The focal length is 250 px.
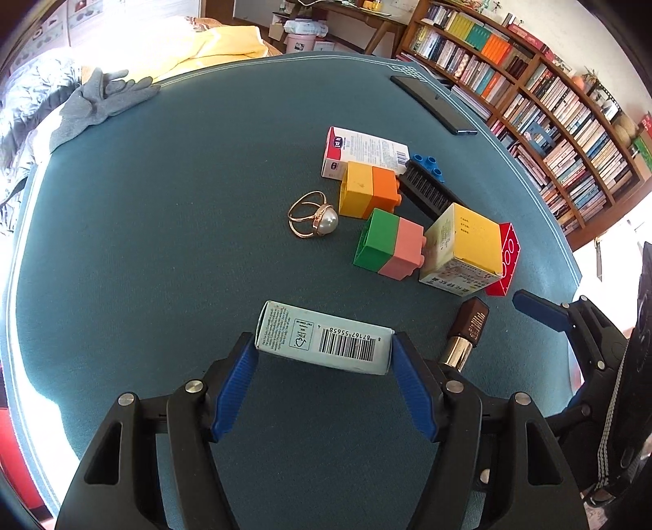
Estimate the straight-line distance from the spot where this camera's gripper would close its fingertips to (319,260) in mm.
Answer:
61

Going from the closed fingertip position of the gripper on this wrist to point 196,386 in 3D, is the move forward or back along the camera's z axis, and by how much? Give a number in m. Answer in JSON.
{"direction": "back", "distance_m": 0.058}

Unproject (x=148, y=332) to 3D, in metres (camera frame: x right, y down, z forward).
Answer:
(-0.115, 0.040, 0.135)

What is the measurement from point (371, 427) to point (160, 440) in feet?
0.459

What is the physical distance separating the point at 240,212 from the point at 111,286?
0.388 ft

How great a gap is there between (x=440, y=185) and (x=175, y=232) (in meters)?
0.212

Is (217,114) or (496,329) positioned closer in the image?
(496,329)

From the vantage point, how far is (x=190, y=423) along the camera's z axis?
55mm

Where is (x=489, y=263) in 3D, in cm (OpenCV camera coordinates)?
(10.9, -0.6, 13.6)

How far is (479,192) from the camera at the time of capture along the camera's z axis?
243 mm

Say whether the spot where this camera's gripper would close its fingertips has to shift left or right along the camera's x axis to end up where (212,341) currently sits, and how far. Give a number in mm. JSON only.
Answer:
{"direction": "left", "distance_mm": 68}

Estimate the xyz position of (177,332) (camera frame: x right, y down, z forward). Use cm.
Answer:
(-9.3, 3.9, 13.9)

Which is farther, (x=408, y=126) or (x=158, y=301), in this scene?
(x=408, y=126)

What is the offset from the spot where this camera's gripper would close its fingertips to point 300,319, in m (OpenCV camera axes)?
(-0.009, -0.014, -0.020)

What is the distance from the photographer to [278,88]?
0.258m

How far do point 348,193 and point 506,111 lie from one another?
1.499 metres

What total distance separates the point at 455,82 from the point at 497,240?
1565mm

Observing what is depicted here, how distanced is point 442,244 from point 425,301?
4.6 cm

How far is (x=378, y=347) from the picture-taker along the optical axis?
110 millimetres

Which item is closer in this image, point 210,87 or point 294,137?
point 294,137

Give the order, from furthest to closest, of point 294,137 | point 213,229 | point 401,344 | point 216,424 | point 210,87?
point 210,87, point 294,137, point 213,229, point 401,344, point 216,424

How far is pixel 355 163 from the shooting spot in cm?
17.7

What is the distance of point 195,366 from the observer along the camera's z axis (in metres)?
0.134

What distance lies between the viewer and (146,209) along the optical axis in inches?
6.51

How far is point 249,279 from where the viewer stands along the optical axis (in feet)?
0.526

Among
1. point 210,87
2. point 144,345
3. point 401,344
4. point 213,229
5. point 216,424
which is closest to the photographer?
point 216,424

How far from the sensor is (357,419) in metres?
0.136
